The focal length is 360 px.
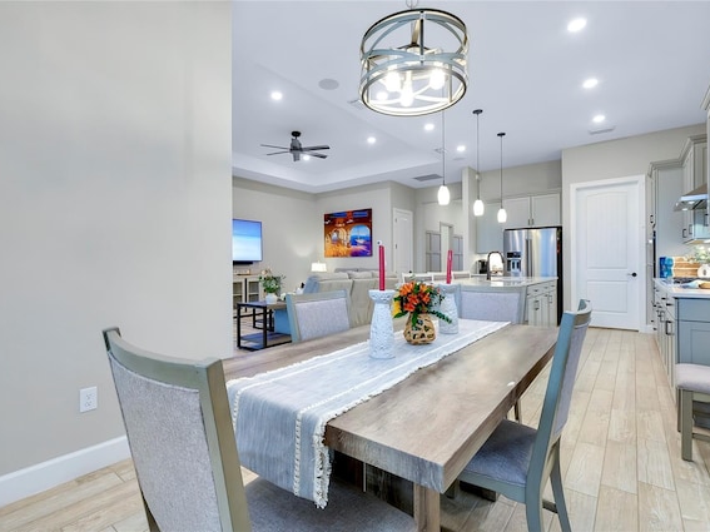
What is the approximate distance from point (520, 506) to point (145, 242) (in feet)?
7.52

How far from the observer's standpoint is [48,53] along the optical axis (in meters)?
1.67

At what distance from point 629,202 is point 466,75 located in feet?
16.7

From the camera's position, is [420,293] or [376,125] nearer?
[420,293]

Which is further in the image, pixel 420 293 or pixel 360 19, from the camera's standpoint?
pixel 360 19

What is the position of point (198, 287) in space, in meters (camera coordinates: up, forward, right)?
(-0.13, 2.25, -0.99)

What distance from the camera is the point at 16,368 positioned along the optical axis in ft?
5.20

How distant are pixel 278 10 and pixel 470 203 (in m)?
4.91

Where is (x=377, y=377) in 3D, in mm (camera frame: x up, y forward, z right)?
(-349, 1136, 69)

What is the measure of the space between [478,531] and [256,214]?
6.82 metres

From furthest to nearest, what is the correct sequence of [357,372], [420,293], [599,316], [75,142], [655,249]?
[599,316] → [655,249] → [75,142] → [420,293] → [357,372]

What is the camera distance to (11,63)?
157cm

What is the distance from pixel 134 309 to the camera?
1958 mm

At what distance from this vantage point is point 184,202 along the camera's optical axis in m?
2.17

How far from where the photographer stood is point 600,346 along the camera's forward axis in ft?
14.8

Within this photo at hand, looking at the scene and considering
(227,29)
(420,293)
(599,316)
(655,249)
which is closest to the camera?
(420,293)

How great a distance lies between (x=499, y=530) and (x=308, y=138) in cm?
532

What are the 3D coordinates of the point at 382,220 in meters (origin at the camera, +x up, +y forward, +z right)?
(0.96, 7.76, 0.58)

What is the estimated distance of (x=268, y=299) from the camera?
4720mm

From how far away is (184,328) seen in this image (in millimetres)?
2183

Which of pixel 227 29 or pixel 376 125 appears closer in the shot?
pixel 227 29

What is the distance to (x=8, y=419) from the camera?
1.57 m

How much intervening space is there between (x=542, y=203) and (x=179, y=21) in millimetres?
5821
